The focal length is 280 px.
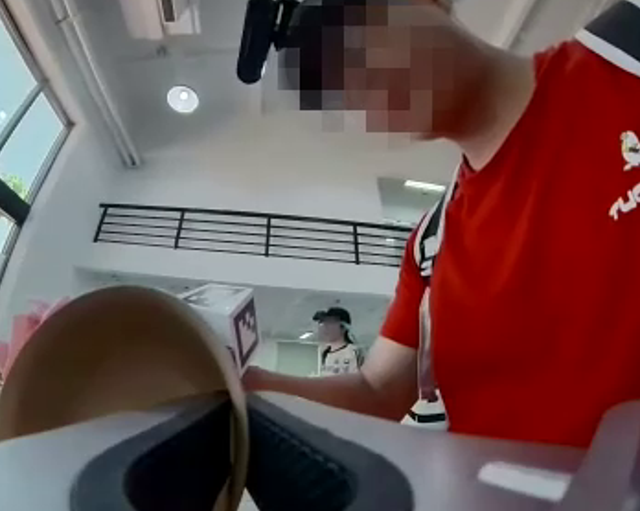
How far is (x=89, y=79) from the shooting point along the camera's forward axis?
102.16 inches

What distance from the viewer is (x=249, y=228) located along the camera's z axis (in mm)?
4372

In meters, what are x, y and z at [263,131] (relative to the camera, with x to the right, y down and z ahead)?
(-1.014, -2.490, 5.212)

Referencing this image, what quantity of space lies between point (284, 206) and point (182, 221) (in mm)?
1719

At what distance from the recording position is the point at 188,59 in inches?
146.80

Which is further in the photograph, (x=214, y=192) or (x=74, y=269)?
(x=214, y=192)

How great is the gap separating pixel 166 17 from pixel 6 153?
2557 mm

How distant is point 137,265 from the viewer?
11.596 ft

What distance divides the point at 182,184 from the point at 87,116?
195.8 centimetres

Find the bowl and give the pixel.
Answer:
(113, 353)

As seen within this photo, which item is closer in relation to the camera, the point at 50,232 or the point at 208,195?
the point at 50,232

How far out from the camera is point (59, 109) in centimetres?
257.7

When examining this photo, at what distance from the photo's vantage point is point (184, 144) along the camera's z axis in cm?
466.5

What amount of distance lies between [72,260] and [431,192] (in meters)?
7.268

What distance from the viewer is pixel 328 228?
15.601 ft

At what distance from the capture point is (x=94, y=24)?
2.449m

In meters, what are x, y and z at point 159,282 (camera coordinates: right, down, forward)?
(-2.474, 0.431, 3.816)

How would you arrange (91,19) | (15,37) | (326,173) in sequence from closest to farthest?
(15,37), (91,19), (326,173)
